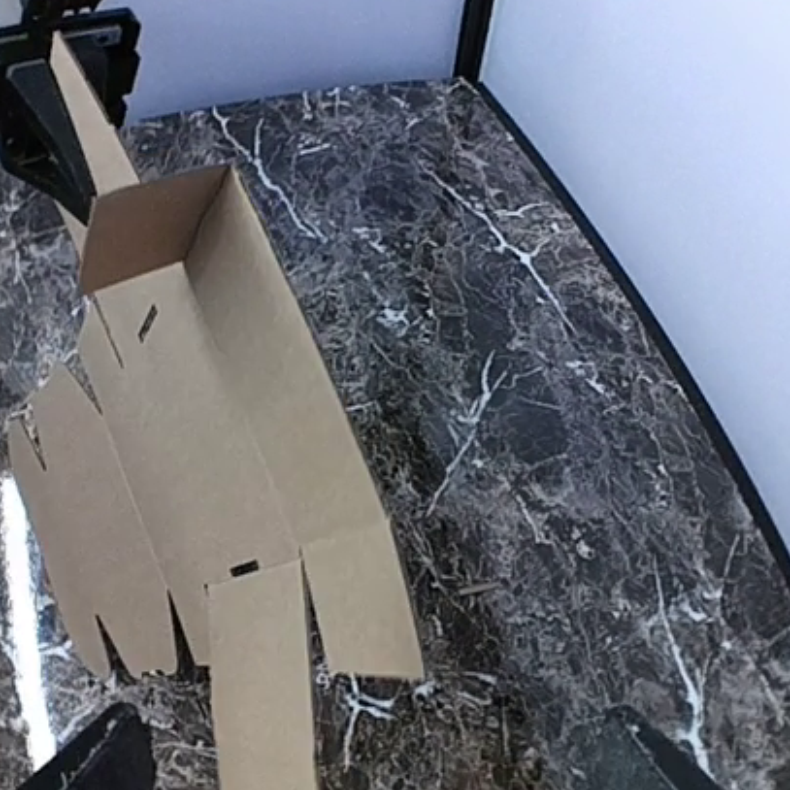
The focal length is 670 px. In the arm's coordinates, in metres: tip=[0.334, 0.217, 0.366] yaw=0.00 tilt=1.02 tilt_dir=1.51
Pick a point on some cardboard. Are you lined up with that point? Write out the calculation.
Cardboard: pixel (210, 464)
Where the gripper would land if it went straight down: (321, 776)
Error right in the image ≈ -0.050 m
Error up in the image ≈ 0.105 m
Image right, in the arm's axes = (cos(yaw), sin(yaw)) = (cos(0.00), sin(0.00)) = (1.000, 0.000)
Image up, in the arm's axes = (-sin(yaw), cos(yaw)) = (0.000, 1.000)
Move = error right · image right + error up · image up = -0.050 · (1.000, 0.000) + 0.105 · (0.000, 1.000) = (-0.050, 0.105) m
New position = tip + move = (0.334, 0.217) + (-0.050, 0.105) = (0.284, 0.322) m
Distance to move = √((-0.050)² + 0.105²) = 0.116 m
Lined up (within 0.02 m)? 0.116 ≥ 0.02, so no
